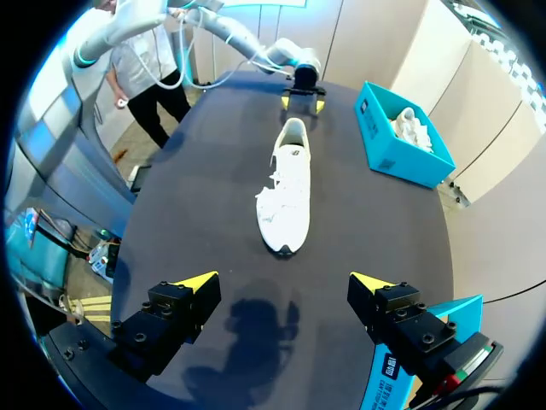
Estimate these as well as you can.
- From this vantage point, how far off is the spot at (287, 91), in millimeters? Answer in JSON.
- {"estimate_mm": 476}
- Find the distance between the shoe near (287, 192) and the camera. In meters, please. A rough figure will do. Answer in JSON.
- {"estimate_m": 0.33}
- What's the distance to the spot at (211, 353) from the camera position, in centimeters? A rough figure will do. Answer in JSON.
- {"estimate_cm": 25}
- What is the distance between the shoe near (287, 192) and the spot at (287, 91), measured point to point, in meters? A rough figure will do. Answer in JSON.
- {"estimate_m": 0.37}
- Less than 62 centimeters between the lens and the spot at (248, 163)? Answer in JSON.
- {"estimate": true}
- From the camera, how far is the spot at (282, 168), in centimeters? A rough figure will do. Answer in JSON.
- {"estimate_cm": 34}
